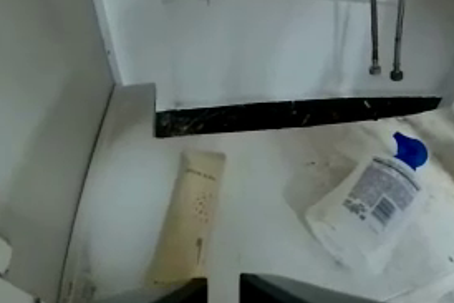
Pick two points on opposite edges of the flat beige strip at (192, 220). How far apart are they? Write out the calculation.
Physical size: about 4.7 cm
Edge pixels: (164, 215), (214, 224)
Apparent size = sqrt((214 - 164)^2 + (224 - 215)^2) = 51 px
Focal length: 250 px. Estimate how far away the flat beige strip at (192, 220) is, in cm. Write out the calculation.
Depth = focal length * physical size / apparent size = 250 * 4.7 / 51 = 23.0 cm
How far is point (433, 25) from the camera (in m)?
0.450
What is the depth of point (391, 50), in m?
0.497
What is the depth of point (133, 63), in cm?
43.4
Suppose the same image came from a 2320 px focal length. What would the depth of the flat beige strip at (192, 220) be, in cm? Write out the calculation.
Depth = focal length * physical size / apparent size = 2320 * 4.7 / 51 = 213.8 cm
